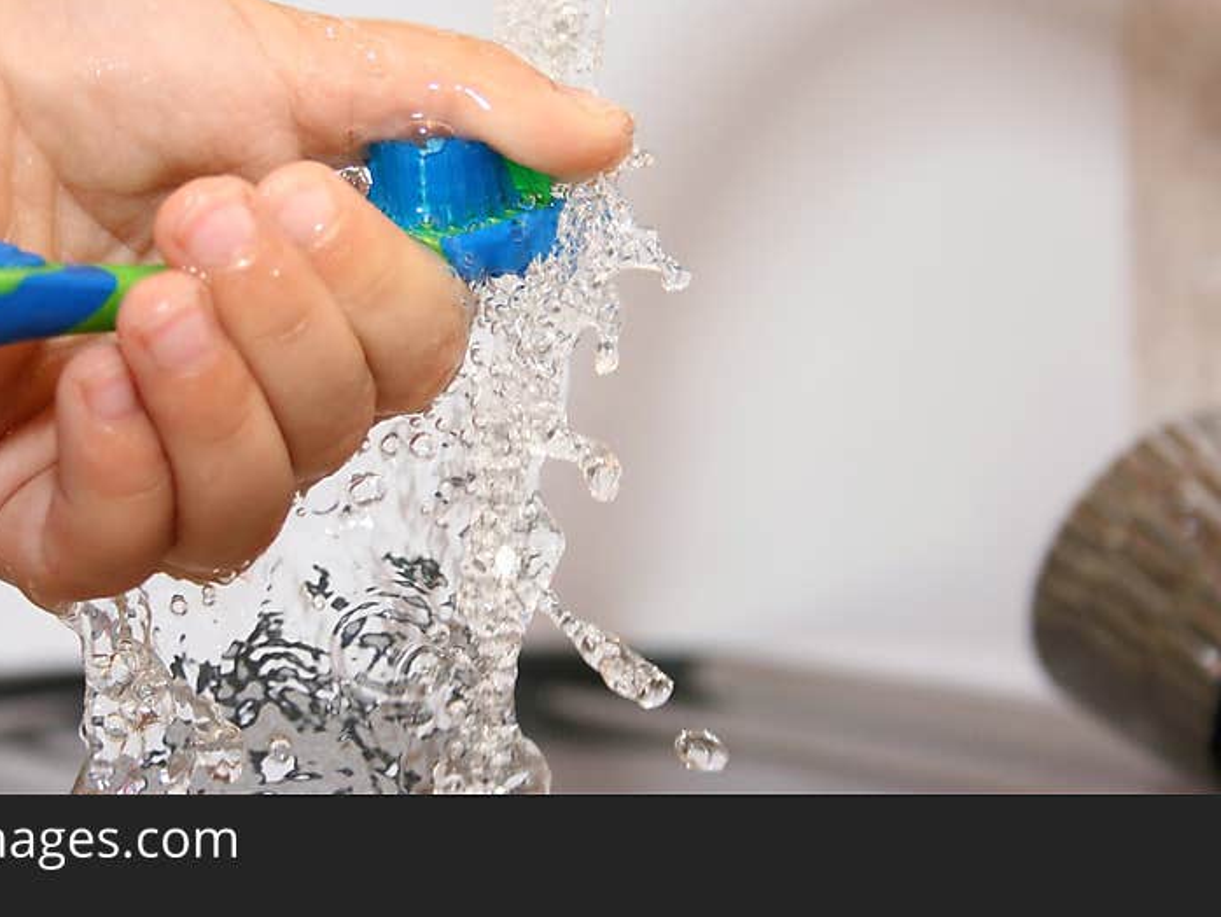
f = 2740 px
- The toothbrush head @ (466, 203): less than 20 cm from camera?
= no
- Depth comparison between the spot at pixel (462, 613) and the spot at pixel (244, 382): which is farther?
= spot at pixel (462, 613)
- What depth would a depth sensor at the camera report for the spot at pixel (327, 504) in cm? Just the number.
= 36.3
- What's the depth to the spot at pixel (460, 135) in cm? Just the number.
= 32.9
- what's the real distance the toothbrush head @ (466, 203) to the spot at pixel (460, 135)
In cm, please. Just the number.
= 0.9
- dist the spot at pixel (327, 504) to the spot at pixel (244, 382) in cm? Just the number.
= 5.6
